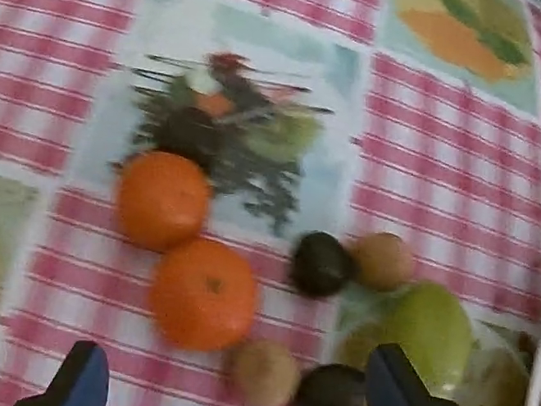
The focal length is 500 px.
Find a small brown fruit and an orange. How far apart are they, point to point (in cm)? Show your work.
Small brown fruit: at (261, 366), depth ≈ 17.3 cm
Orange: at (202, 292), depth ≈ 16.4 cm
Difference in the image plane ≈ 3.4 cm
Depth difference = 17.3 - 16.4 = 0.9 cm
Distance = sqrt(difference in the image plane^2 + depth difference^2) = sqrt(3.4^2 + 0.9^2) = 3.5 cm
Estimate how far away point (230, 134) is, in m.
0.221
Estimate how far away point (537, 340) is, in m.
0.218
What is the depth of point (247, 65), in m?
0.235
